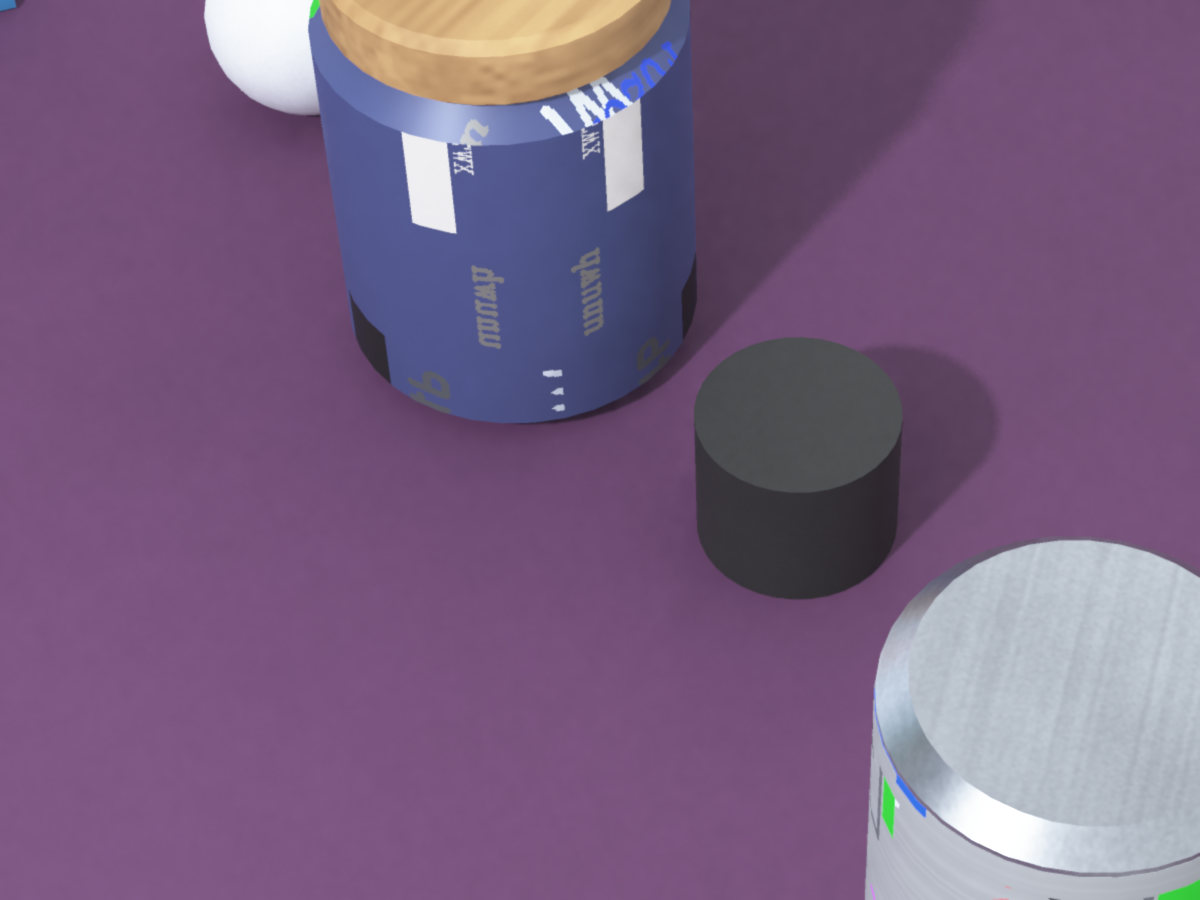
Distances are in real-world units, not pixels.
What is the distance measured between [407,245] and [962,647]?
199 mm

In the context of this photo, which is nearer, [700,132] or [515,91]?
[515,91]

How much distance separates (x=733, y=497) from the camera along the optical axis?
1.800 feet

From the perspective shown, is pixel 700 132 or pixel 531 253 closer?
pixel 531 253

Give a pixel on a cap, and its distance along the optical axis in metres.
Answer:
[797,467], 0.545 metres

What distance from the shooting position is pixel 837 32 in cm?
66.7

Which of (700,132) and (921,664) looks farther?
(700,132)

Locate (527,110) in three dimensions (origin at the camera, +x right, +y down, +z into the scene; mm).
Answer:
(-13, -59, 533)

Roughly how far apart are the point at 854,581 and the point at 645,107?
3.79 inches

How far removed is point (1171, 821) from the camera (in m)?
0.370

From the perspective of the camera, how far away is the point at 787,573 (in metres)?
0.558

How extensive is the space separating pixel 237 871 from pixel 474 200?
12.5 cm

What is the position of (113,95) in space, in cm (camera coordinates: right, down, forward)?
(-10.6, -7.7, 66.4)

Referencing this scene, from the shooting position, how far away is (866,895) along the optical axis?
0.421m

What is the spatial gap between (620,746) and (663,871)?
0.091ft

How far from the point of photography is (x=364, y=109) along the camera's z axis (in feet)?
1.770

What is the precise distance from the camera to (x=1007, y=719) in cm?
38.0

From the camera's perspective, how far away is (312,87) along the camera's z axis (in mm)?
634
